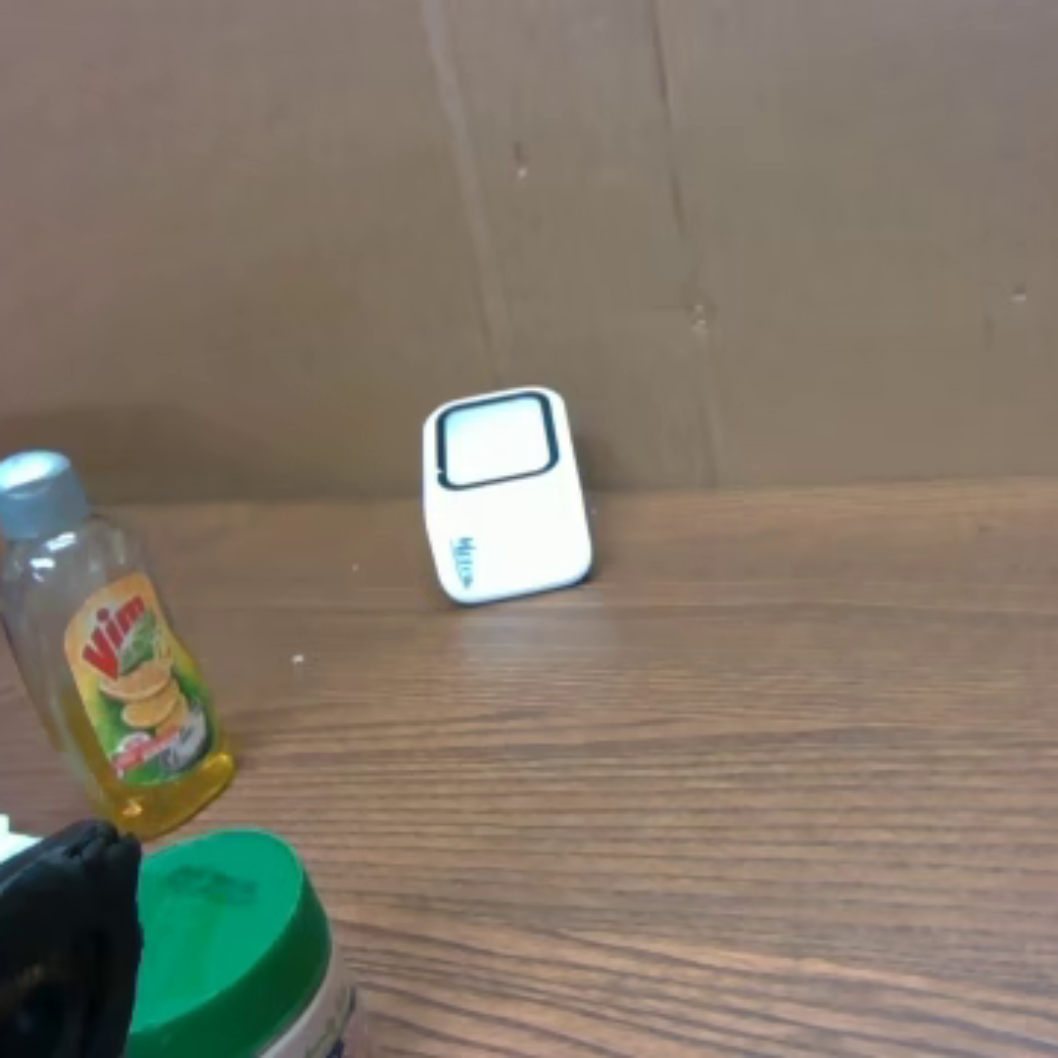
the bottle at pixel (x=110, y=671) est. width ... 6.4 cm.
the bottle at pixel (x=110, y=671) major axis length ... 16.5 cm.
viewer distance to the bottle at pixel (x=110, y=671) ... 38.0 cm.
